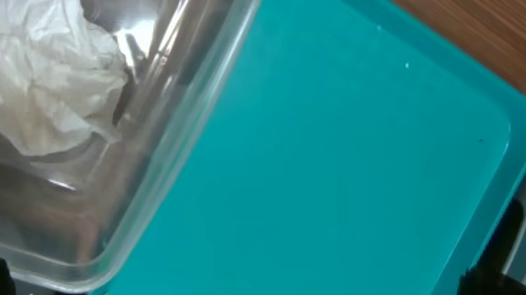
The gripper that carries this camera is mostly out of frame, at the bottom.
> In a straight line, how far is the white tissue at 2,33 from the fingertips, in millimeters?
205 millimeters
